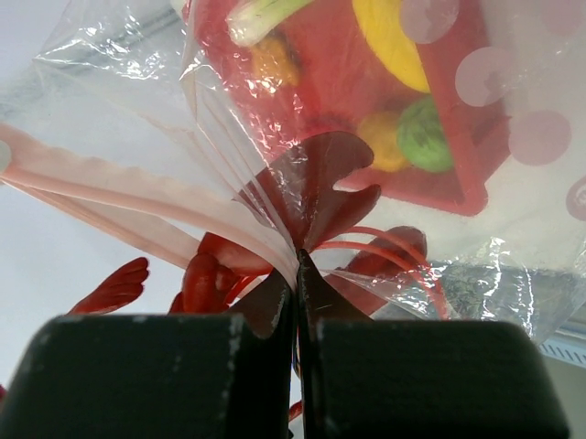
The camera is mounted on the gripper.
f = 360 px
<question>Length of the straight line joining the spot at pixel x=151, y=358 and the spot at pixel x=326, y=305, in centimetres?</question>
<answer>Looks like 6.1 centimetres.</answer>
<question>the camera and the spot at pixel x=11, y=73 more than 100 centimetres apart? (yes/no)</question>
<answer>no</answer>
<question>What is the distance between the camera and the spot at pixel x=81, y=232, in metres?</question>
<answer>Looks like 0.739 metres.</answer>
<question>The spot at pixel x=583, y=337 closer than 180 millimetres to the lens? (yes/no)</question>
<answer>no</answer>
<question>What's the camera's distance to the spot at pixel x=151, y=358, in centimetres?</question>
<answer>It's roughly 3.1 centimetres from the lens.</answer>
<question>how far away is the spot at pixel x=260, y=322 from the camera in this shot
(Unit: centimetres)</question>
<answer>Approximately 7.8 centimetres.</answer>
